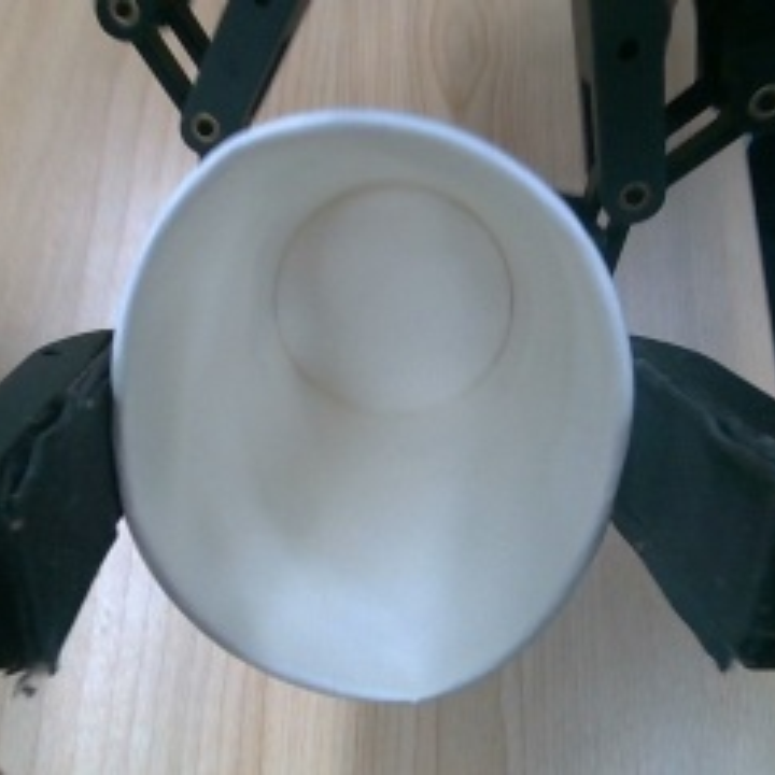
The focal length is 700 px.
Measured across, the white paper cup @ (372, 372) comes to 0.067 m.
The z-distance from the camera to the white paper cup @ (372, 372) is 0.142 m.
